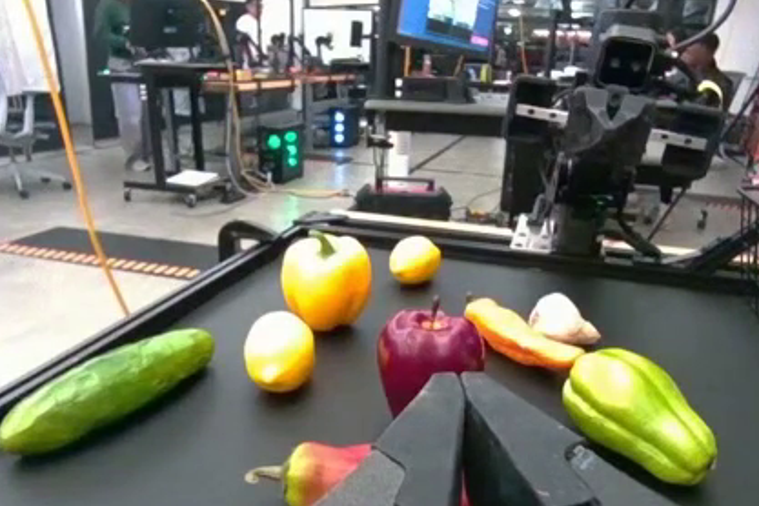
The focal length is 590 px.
- 4cm of clearance, enough for the green pepper near column 628, row 410? True or false?
- false
- Please report the distance between the lens and the green pepper near column 628, row 410. Round it. Reply in plain English.
- Roughly 37cm from the viewpoint.
